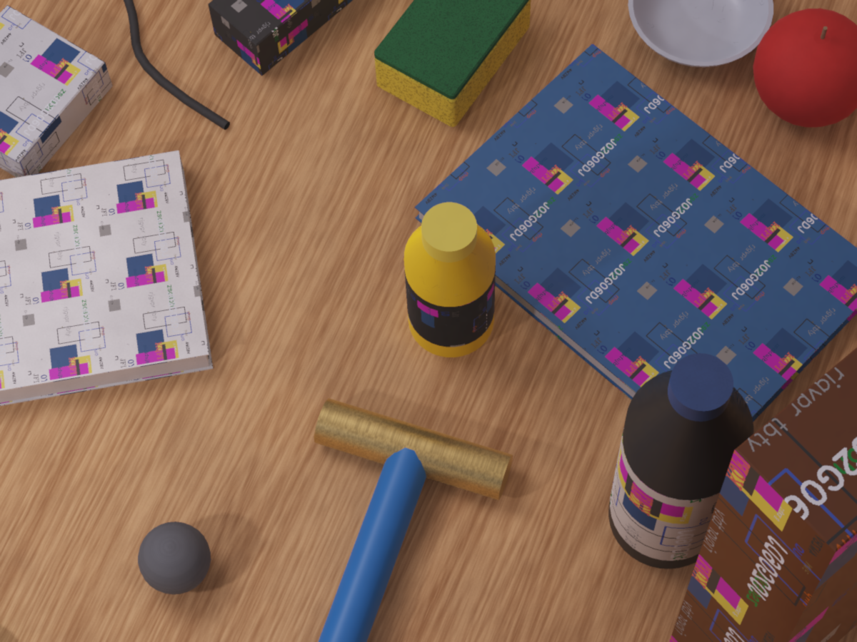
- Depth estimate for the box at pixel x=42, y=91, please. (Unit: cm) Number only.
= 117.6
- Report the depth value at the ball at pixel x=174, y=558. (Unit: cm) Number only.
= 103.7
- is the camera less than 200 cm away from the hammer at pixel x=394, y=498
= Yes.
